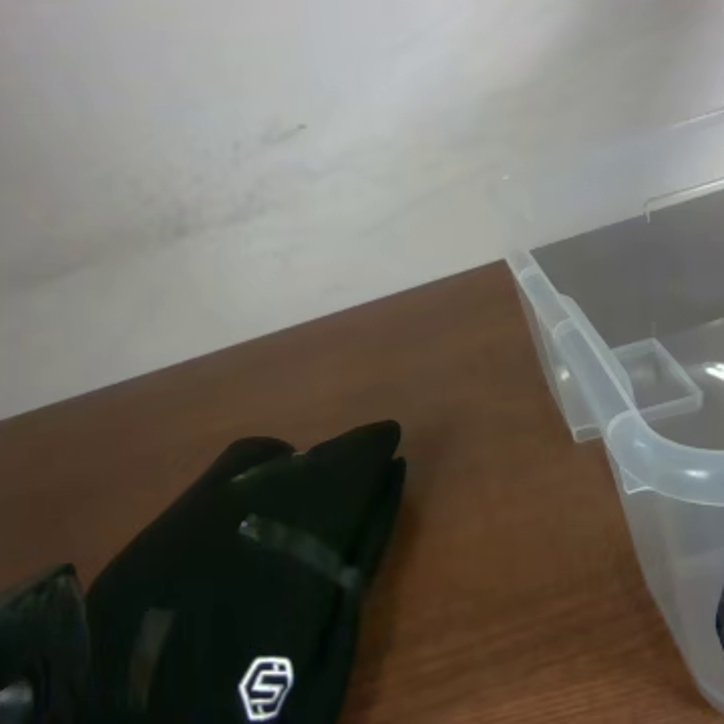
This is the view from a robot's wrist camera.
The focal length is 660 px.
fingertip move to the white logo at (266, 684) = 5.3 centimetres left, 14.5 centimetres down, 9.6 centimetres forward
